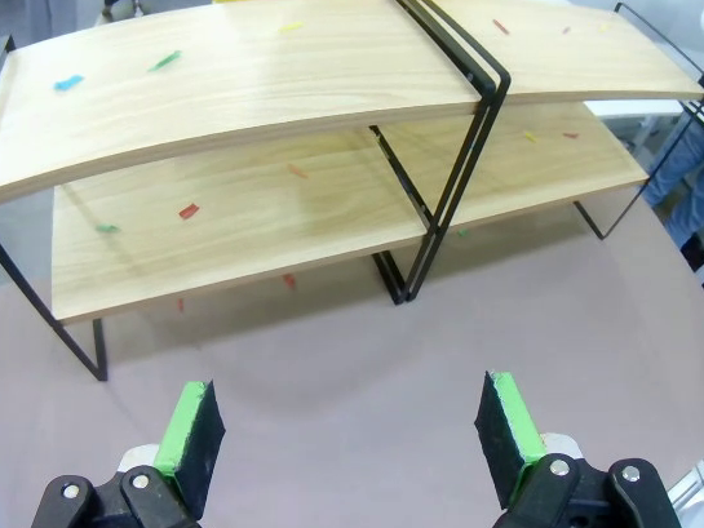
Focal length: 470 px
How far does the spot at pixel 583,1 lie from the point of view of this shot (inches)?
About 55.5 in.

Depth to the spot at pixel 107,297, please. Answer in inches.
About 16.2 in.

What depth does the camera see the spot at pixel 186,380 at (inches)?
About 21.2 in.

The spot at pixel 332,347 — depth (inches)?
About 23.2 in.

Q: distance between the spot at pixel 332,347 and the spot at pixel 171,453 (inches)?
About 19.4 in.

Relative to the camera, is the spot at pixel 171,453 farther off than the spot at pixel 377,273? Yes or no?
No.

